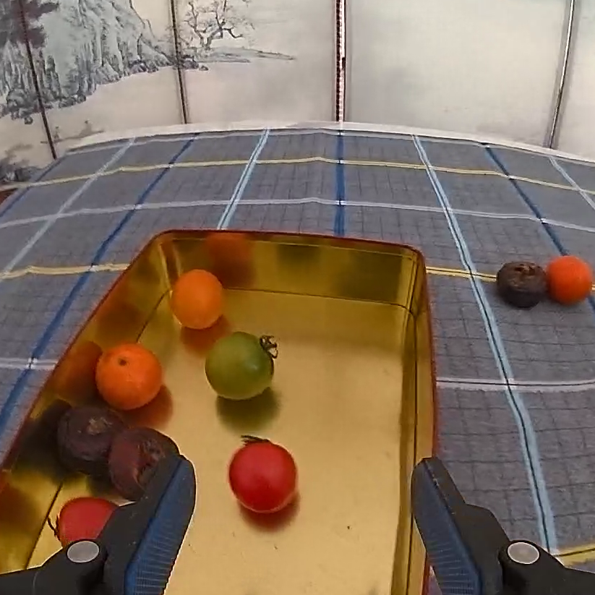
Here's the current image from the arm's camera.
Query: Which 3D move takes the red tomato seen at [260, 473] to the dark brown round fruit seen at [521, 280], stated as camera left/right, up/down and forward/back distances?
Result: 6.9 inches right; 4.0 inches up; 4.1 inches forward.
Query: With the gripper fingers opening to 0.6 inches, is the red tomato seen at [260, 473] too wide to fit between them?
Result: Yes.
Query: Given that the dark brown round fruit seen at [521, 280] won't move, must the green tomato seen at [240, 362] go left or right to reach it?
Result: Right.
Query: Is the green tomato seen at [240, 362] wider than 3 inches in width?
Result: No.
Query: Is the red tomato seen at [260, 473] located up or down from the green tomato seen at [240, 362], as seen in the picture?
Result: Down.
